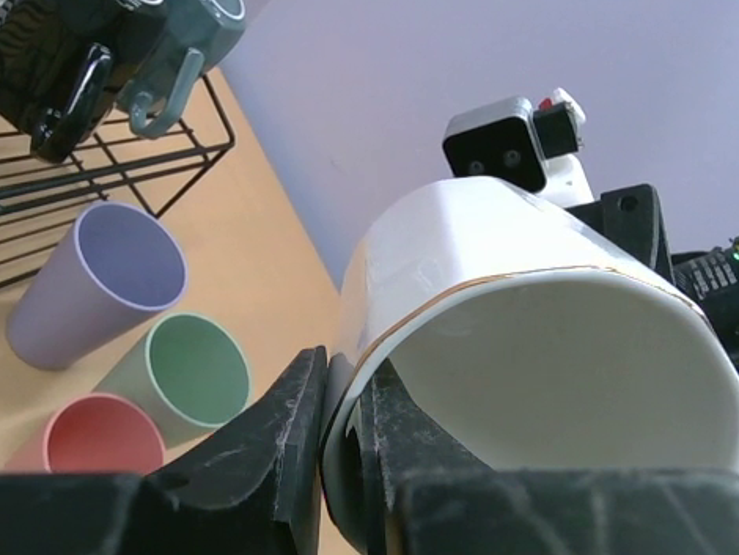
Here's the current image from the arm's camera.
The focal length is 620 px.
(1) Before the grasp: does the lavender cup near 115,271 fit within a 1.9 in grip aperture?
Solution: no
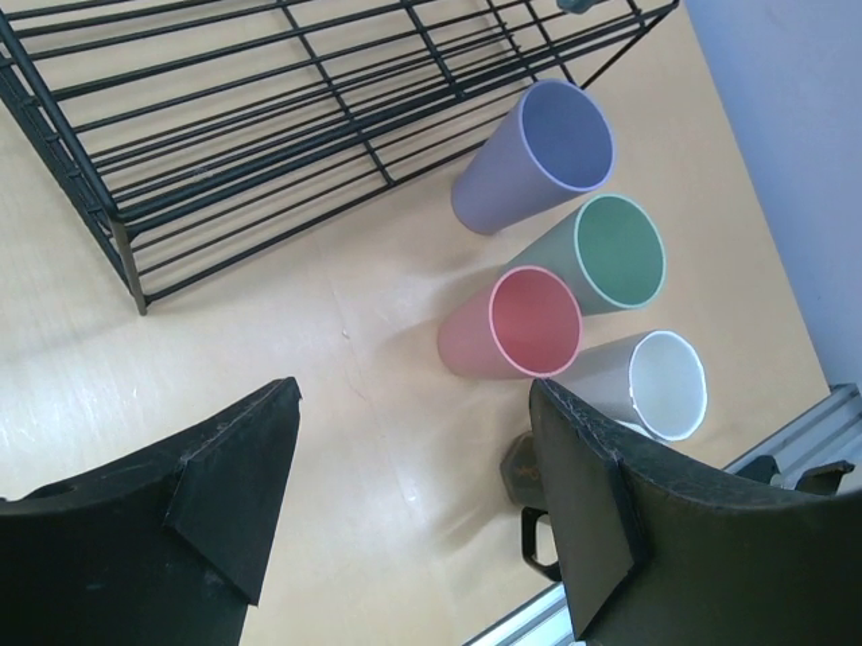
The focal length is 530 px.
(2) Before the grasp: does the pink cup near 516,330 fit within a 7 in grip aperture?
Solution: yes
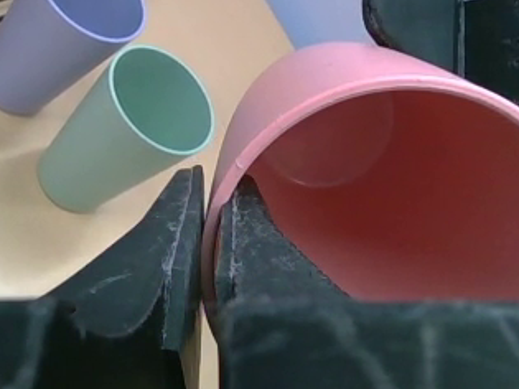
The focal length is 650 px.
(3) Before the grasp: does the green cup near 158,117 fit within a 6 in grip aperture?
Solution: yes
